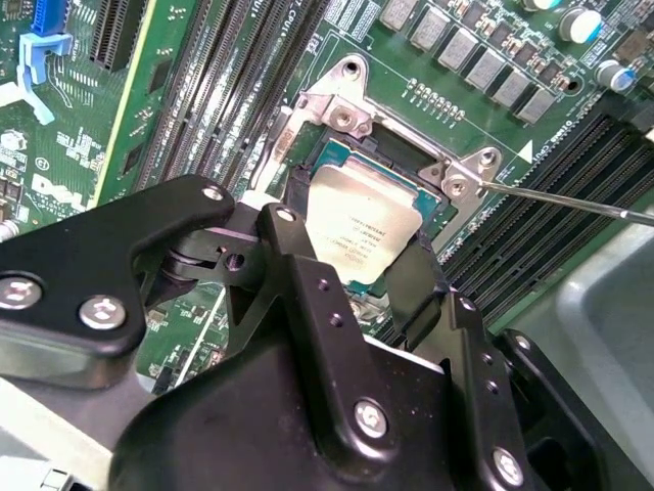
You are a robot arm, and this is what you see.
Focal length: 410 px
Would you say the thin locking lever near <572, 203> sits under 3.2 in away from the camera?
nope
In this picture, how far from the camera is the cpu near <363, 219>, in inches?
5.7 in
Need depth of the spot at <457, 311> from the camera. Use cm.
11.2 cm
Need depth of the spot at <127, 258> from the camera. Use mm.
73 mm
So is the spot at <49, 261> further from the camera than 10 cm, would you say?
nope
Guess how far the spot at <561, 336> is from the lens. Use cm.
15.9 cm
